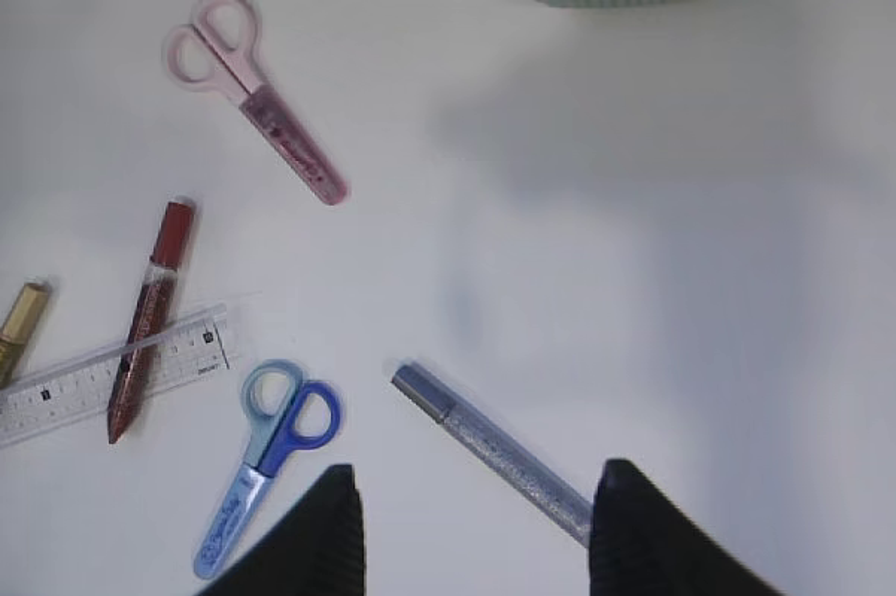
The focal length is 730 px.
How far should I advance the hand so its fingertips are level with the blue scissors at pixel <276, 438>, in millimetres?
222 millimetres
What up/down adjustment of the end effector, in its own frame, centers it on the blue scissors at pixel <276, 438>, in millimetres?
down 133 millimetres
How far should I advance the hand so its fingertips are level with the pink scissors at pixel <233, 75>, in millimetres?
297 millimetres
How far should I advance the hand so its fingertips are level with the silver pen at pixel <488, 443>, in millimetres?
196 millimetres
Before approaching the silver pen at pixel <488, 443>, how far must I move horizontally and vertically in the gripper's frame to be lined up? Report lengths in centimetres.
right 1.1 centimetres, down 12.1 centimetres
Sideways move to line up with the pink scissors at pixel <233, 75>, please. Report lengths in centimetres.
left 11.5 centimetres
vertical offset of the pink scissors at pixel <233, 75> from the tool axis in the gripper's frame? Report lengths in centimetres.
up 3.7 centimetres
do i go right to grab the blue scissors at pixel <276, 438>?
no
